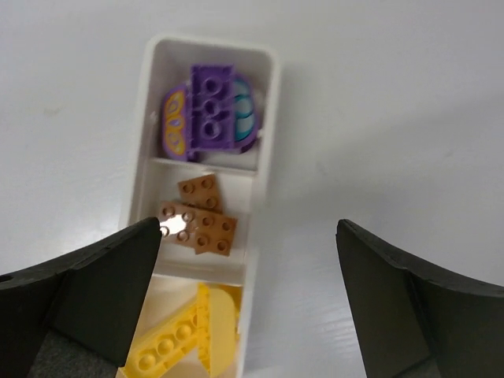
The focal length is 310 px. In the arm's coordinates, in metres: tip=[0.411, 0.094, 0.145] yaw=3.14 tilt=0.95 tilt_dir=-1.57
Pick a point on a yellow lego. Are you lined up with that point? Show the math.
Yellow lego: pixel (153, 354)
Where the gripper would land, going straight down: (251, 222)
Offset right in the picture ~ -0.075 m
Offset up in the picture ~ -0.100 m
Picture right, in the arm's axes = (cos(yaw), sin(yaw)) = (cos(3.14), sin(3.14)) = (-1.000, 0.002)
Picture up, in the arm's axes = (-sin(yaw), cos(yaw)) = (-0.002, -1.000)
Move = offset right * picture right + offset up * picture up = -0.075 * (-1.000, 0.002) + (-0.100) * (-0.002, -1.000) = (0.075, 0.100) m
Goal = tip + move = (0.411, 0.094) + (0.075, 0.100) = (0.486, 0.194) m
Distance to move = sqrt(0.075**2 + 0.100**2) = 0.125 m
Lined up (within 0.02 m)? 0.125 >= 0.02, so no
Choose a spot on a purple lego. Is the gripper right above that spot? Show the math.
Purple lego: pixel (210, 130)
Where the gripper would land, going straight down: (251, 222)
Offset right in the picture ~ -0.029 m
Offset up in the picture ~ 0.066 m
Picture right, in the arm's axes = (cos(yaw), sin(yaw)) = (cos(3.14), sin(3.14)) = (-1.000, 0.002)
Picture up, in the arm's axes = (-sin(yaw), cos(yaw)) = (-0.002, -1.000)
Move = offset right * picture right + offset up * picture up = -0.029 * (-1.000, 0.002) + 0.066 * (-0.002, -1.000) = (0.029, -0.066) m
Goal = tip + move = (0.411, 0.094) + (0.029, -0.066) = (0.440, 0.028) m
Distance to move = sqrt(0.029**2 + (-0.066)**2) = 0.072 m
Lined up (within 0.02 m)? 0.072 >= 0.02, so no
